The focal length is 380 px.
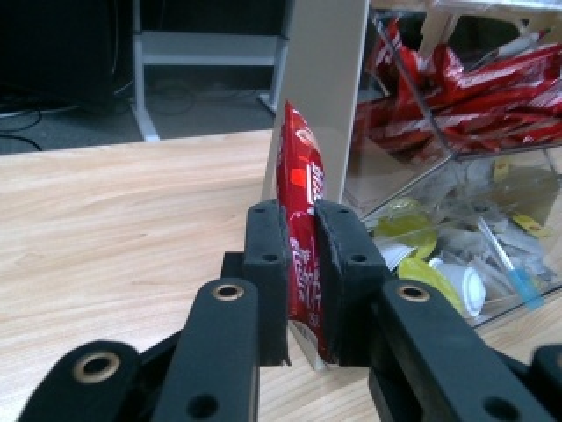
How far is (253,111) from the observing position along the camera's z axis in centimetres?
213.6

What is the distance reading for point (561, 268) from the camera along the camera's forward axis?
13.76 inches

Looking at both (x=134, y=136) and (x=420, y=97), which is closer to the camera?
(x=420, y=97)

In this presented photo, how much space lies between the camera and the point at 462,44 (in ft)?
0.83

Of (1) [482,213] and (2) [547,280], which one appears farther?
(1) [482,213]

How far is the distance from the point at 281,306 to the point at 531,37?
31.5cm

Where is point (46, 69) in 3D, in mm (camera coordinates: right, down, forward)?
(-982, -592, 1533)

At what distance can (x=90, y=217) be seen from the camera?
14.82 inches

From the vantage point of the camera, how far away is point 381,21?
0.19 metres

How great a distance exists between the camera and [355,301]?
0.08 meters

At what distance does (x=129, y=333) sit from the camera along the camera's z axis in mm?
291

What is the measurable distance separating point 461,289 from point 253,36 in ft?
6.45

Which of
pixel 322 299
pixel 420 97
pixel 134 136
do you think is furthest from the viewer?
pixel 134 136

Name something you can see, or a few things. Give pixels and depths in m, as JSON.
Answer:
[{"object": "red Nescafe stick sachet", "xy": [301, 187], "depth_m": 0.121}]

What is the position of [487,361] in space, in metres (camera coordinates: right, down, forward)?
(0.028, 0.021, 0.054)

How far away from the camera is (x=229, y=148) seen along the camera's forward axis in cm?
52.6

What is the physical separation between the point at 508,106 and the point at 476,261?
0.15m

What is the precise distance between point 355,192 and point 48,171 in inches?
14.21
